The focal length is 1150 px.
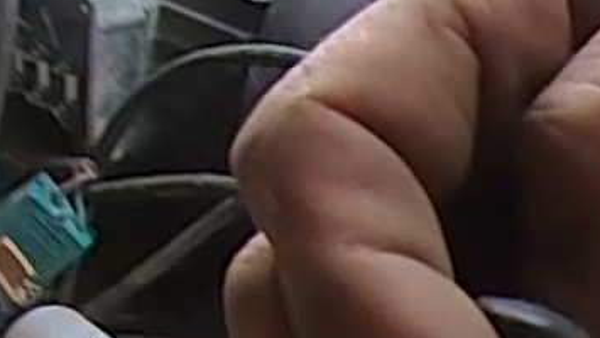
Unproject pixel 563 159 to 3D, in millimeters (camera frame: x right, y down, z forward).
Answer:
(31, -1, 132)

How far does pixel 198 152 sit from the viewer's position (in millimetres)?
712

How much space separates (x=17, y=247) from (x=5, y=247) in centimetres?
1.3

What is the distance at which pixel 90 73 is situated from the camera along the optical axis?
0.67 m

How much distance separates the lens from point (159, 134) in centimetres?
71.2

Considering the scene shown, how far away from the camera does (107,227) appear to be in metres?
0.65

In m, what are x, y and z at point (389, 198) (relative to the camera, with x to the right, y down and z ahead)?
(0.010, 0.003, 0.128)

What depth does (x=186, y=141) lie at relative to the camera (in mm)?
707

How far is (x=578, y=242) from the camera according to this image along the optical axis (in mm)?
134

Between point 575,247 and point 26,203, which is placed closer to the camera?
point 575,247

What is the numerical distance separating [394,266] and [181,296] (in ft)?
1.90

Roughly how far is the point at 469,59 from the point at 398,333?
0.04m

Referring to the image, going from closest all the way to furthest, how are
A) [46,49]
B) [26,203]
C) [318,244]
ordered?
[318,244] → [26,203] → [46,49]

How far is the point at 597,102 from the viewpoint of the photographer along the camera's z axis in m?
0.13

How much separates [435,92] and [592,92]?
0.74 inches

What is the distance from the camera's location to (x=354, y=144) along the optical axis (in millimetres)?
131

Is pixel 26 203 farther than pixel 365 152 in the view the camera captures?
Yes

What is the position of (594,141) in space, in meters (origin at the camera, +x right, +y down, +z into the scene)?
(0.033, -0.003, 0.129)

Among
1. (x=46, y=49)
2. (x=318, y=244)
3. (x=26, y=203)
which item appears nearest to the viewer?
(x=318, y=244)

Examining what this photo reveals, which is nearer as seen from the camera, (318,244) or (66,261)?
(318,244)

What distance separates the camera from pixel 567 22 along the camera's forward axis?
0.14 metres
